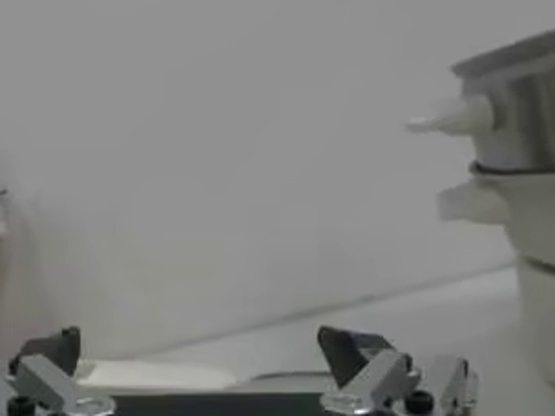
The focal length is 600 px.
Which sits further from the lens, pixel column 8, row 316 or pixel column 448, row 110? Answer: pixel column 8, row 316
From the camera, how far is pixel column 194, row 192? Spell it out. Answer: seventy-four centimetres
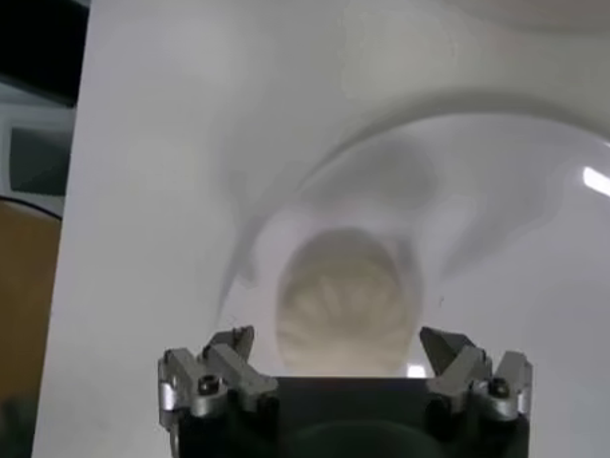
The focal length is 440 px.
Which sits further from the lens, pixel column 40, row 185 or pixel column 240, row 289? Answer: pixel column 40, row 185
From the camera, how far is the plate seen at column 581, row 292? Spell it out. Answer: twenty-six centimetres
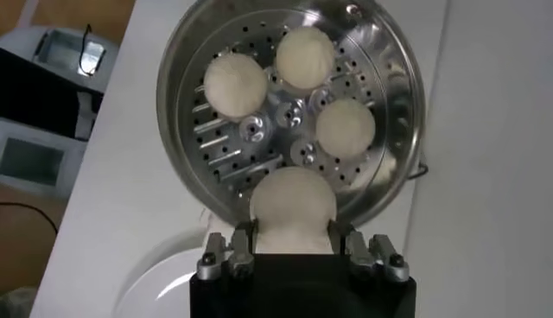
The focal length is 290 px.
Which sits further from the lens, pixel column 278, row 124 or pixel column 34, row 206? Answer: pixel column 34, row 206
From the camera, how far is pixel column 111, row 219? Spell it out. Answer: forty-seven centimetres
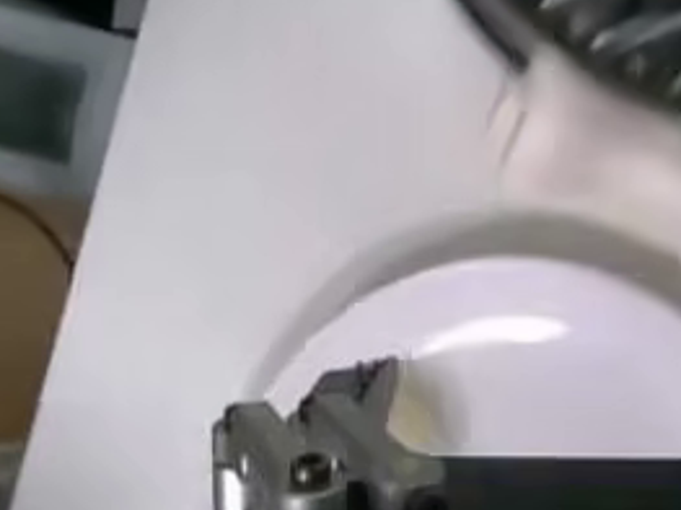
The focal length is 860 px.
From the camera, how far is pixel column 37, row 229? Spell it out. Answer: one hundred forty centimetres
